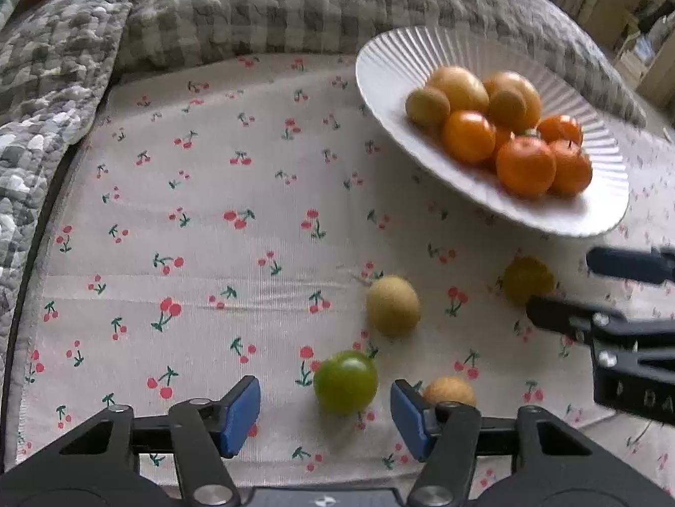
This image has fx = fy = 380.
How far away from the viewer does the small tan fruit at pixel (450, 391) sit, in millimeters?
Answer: About 154 millimeters.
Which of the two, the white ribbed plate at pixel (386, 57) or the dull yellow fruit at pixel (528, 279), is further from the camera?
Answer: the white ribbed plate
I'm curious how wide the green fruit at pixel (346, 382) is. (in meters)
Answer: About 0.028 meters, judging by the image.
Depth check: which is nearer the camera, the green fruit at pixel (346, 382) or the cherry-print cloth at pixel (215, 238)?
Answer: Going with the green fruit.
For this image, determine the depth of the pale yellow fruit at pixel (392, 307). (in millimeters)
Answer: Close to 170 millimeters.
